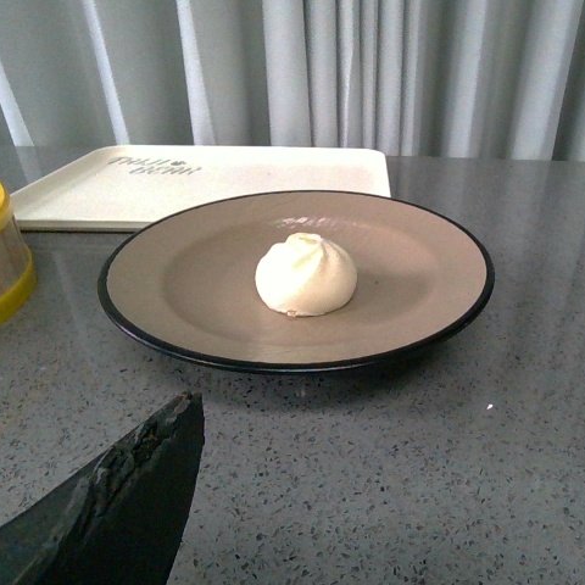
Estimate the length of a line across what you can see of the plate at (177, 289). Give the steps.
Real size ≈ 21.0 cm
Edges: (99, 282), (492, 282)
Apparent size = 492 − 99 = 393 px
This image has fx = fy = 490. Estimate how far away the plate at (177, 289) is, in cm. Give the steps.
Depth = focal length × real size ÷ apparent size = 490 × 21.0 ÷ 393 = 26.2 cm
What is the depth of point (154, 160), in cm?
63.8
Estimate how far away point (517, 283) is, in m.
0.366
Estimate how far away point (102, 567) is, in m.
0.067
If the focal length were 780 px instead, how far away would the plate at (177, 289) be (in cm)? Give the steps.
Depth = focal length × real size ÷ apparent size = 780 × 21.0 ÷ 393 = 41.7 cm
